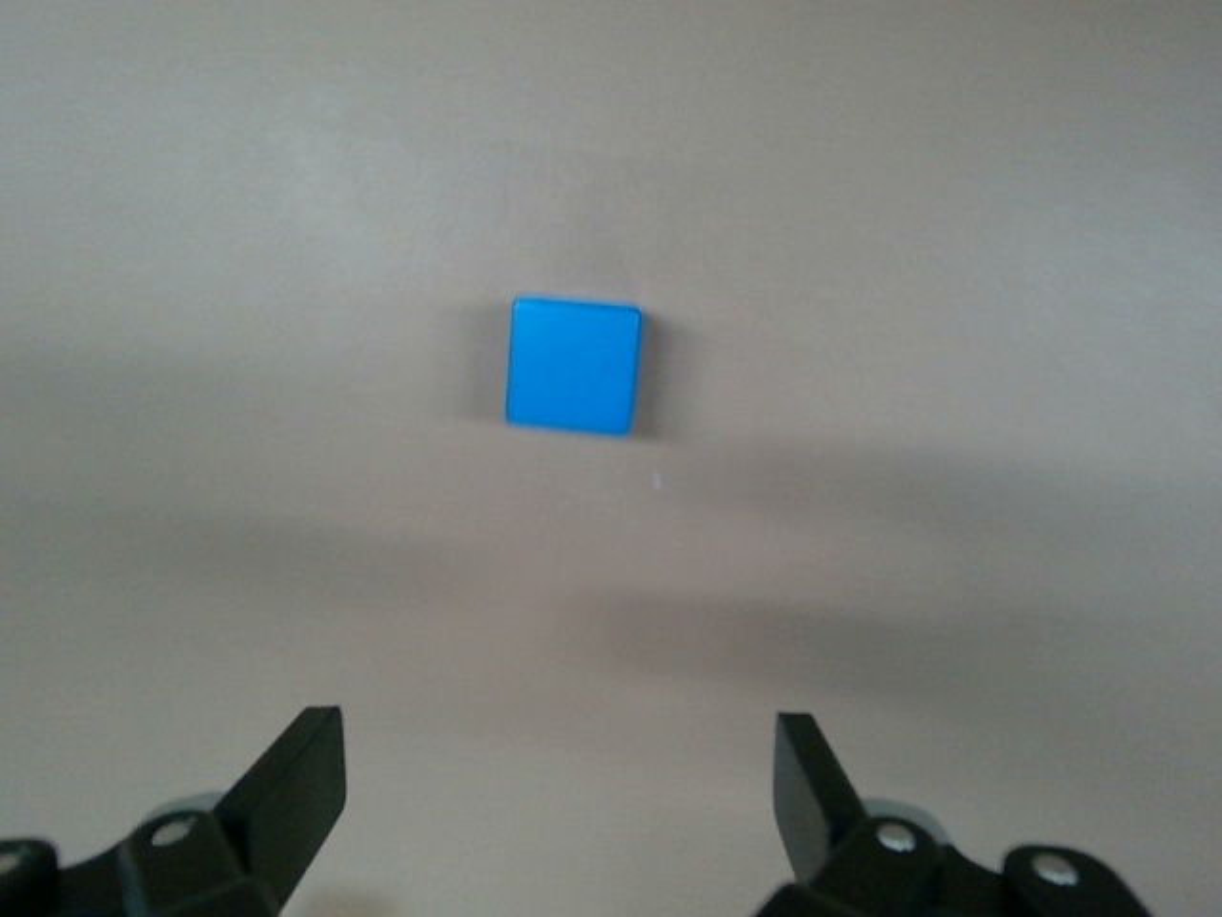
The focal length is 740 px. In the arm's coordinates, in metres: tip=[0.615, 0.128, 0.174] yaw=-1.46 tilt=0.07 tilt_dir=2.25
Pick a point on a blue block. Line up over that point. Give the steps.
Blue block: pixel (575, 352)
Spot straight below the gripper: (612, 530)
Gap right in the image ≈ -0.011 m
Gap up in the image ≈ 0.082 m
Image right, in the arm's axes = (cos(yaw), sin(yaw)) = (cos(-1.46), sin(-1.46)) = (0.111, -0.994)
Image up, in the arm's axes = (-sin(yaw), cos(yaw)) = (0.994, 0.111)
Move = gap right × image right + gap up × image up = -0.011 × (0.111, -0.994) + 0.082 × (0.994, 0.111) = (0.080, 0.020) m
New position = tip + move = (0.615, 0.128) + (0.080, 0.020) = (0.695, 0.148) m
Length of the move = √(0.080² + 0.020²) = 0.082 m
Lined up to begin with (within 0.02 m)? 0.082 ≥ 0.02, so no
